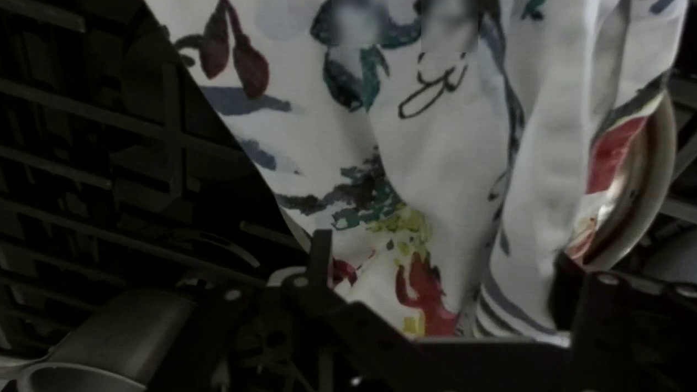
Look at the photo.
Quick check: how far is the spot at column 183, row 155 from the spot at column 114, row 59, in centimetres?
around 6.2 centimetres
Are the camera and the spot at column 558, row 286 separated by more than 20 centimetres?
no
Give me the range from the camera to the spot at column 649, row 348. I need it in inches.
around 4.5 inches
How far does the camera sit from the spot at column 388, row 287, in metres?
around 0.189 metres
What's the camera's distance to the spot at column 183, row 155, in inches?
around 9.7 inches
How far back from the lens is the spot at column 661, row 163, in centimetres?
around 18.4 centimetres
